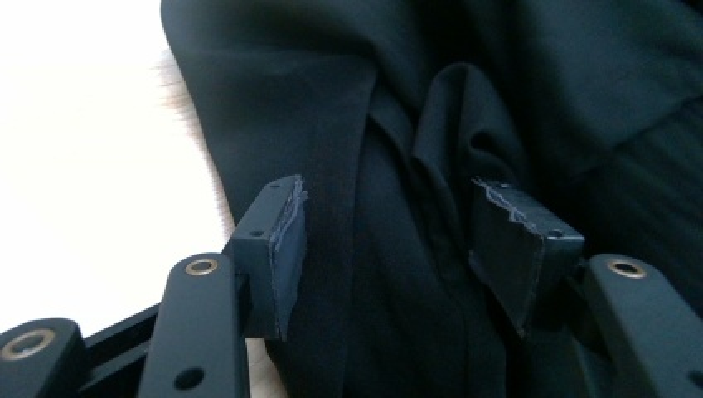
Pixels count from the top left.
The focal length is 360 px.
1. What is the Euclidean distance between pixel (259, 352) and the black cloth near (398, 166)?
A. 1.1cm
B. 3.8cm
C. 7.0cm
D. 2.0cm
C.
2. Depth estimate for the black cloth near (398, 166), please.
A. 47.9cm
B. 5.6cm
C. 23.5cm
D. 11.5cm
D.
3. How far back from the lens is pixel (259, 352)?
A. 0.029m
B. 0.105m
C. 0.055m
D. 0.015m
B.
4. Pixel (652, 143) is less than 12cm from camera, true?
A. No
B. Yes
B.
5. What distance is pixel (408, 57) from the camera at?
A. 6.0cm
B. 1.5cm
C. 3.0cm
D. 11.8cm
D.
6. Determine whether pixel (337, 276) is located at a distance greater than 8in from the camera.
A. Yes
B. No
B.
